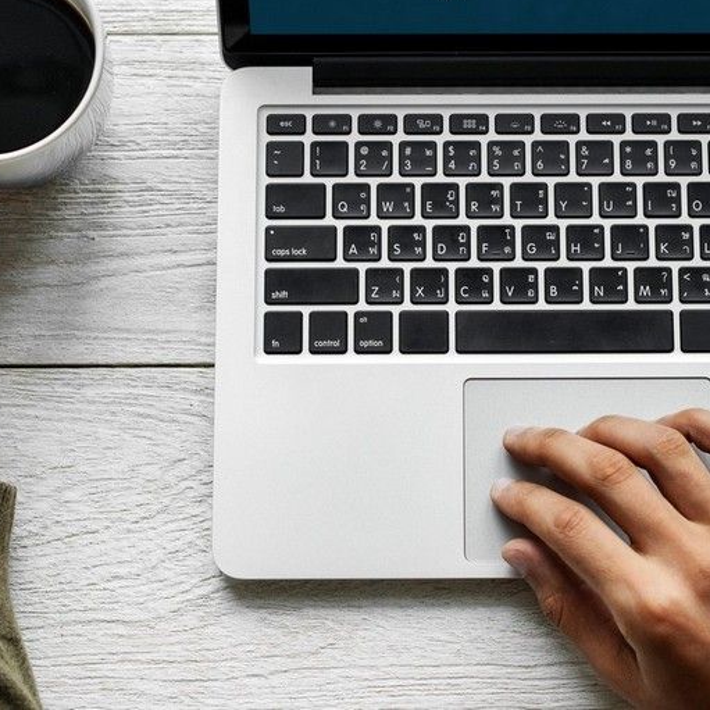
range the laptop trackpad @ [545, 411] to the shift key @ [310, 286]: 11 centimeters.
max dimension of the shift key @ [310, 286]: 4 centimeters.
the laptop trackpad distance to camera: 73 centimeters.
length (the keyboard key @ [564, 332]): 9 centimeters.
the laptop trackpad measured length: 11 centimeters.
